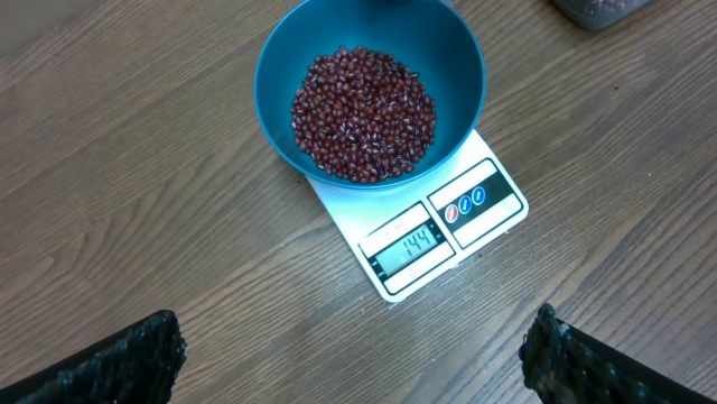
Depth reading at the scale at pixel (476, 202)? Give it in metres. Round it. Answer in JSON.
=> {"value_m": 0.32}
Depth reading at the point at (127, 259)? Give it in metres. Round it. Answer in JSON.
=> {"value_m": 0.35}
Depth reading at the bowl at pixel (458, 69)? Give it in metres. Round it. Answer in JSON.
=> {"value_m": 0.29}
Depth reading at the point at (585, 74)? Give it in metres. Round it. Answer in JSON.
=> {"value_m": 0.36}
Depth reading at the point at (155, 379)? Give it in metres. Round it. Answer in JSON.
=> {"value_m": 0.08}
Depth reading at the point at (187, 194)? Give it in metres. Round it. Answer in JSON.
=> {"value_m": 0.36}
